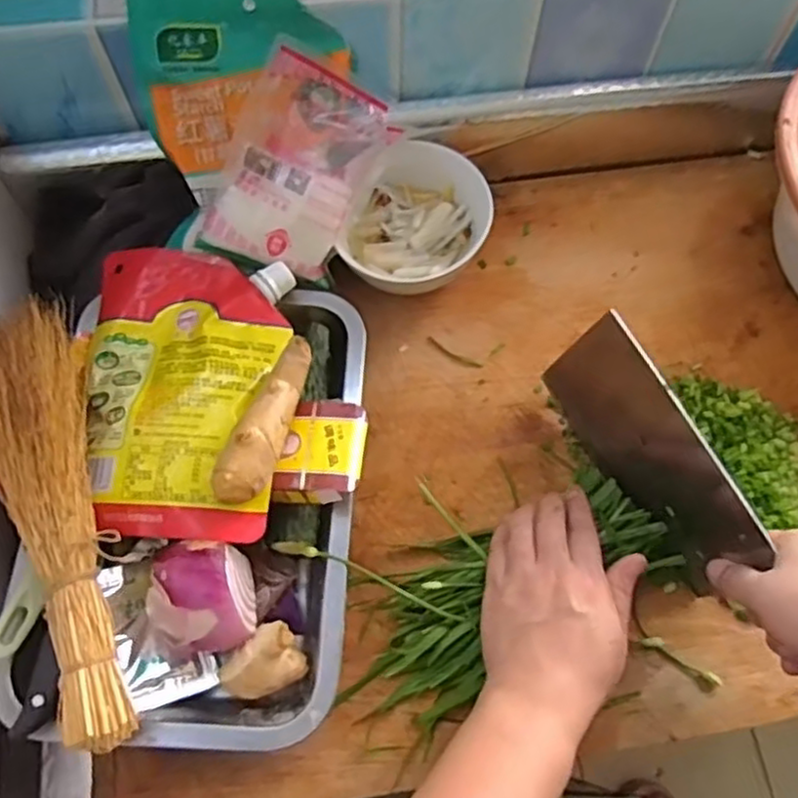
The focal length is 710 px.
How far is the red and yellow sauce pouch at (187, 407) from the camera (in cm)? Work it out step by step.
Edge pixels: (193, 253), (193, 541)
Physical span ~ 18.7 cm
Span in the image = 541 - 253 = 288 px
Distance from the camera = focal length * physical span / span in the image = 710 * 18.7 / 288 = 46.1 cm
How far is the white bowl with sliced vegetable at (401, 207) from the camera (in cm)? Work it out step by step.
Edge pixels: (459, 153), (385, 292)
Physical span ~ 12.0 cm
Span in the image = sqrt((459 - 385)**2 + (292 - 153)**2) = 157 px
Distance from the camera = focal length * physical span / span in the image = 710 * 12.0 / 157 = 54.3 cm
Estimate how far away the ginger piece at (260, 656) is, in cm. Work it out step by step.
Edge pixels: (230, 697), (297, 636)
Physical span ~ 5.4 cm
Span in the image = sqrt((297 - 230)**2 + (697 - 636)**2) = 91 px
Distance from the camera = focal length * physical span / span in the image = 710 * 5.4 / 91 = 42.1 cm
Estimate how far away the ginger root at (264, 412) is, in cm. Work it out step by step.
Edge pixels: (307, 343), (227, 504)
Physical span ~ 10.9 cm
Span in the image = sqrt((307 - 227)**2 + (504 - 343)**2) = 180 px
Distance from the camera = focal length * physical span / span in the image = 710 * 10.9 / 180 = 43.0 cm
